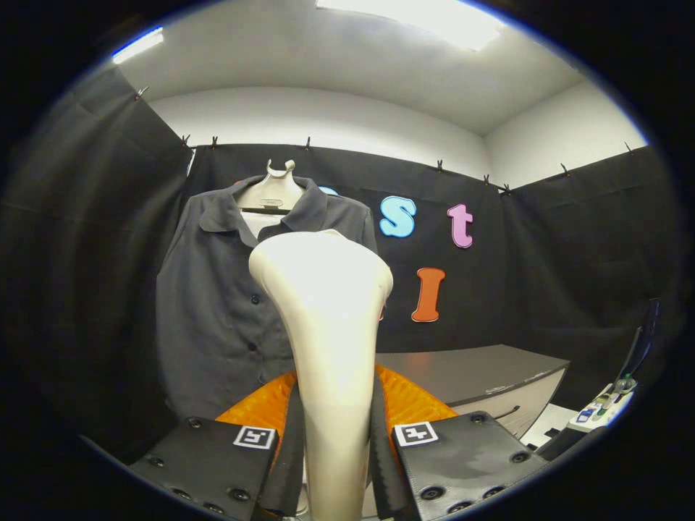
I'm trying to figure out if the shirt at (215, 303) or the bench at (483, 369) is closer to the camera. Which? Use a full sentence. From the camera's viewpoint, the closer of the shirt at (215, 303) and the bench at (483, 369) is the shirt.
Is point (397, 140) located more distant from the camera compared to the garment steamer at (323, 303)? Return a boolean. true
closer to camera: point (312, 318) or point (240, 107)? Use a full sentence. Out of point (312, 318) and point (240, 107), closest to the camera is point (312, 318).
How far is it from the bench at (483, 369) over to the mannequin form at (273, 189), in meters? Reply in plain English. Straight-line distance, the bench at (483, 369) to the mannequin form at (273, 189): 0.695 meters.
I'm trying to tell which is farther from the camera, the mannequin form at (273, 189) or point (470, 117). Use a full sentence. Measured from the camera, the farther of the mannequin form at (273, 189) and point (470, 117) is point (470, 117).
